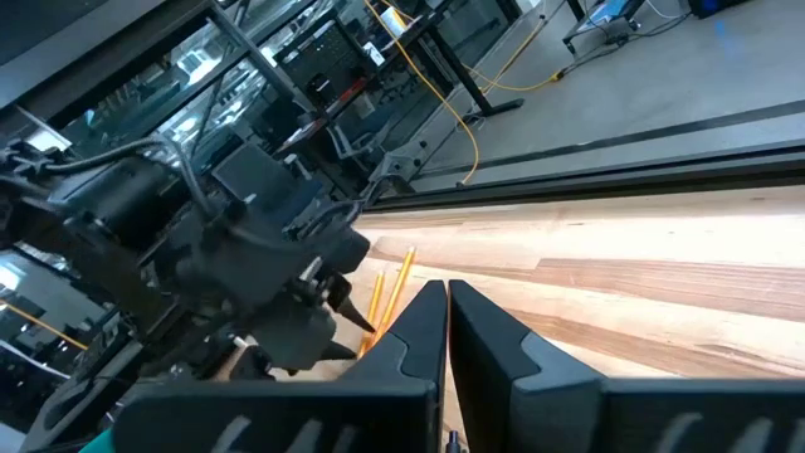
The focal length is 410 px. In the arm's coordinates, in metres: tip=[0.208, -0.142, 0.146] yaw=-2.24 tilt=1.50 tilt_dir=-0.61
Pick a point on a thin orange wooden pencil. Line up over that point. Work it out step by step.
Thin orange wooden pencil: pixel (381, 274)
Spot straight below the gripper: below the image
Offset right in the image ≈ -0.177 m
Offset up in the image ≈ 0.364 m
Image right, in the arm's axes = (cos(yaw), sin(yaw)) = (cos(-2.24), sin(-2.24)) = (-0.620, -0.784)
Image up, in the arm's axes = (-sin(yaw), cos(yaw)) = (0.784, -0.620)
Move = offset right · image right + offset up · image up = -0.177 · (-0.620, -0.784) + 0.364 · (0.784, -0.620) = (0.395, -0.087) m
Target = tip + move = (0.208, -0.142) + (0.395, -0.087) = (0.603, -0.229) m
Length of the move = √(0.395² + (-0.087)²) = 0.404 m
Lined up before the move (within 0.02 m)? 0.404 ≥ 0.02, so no
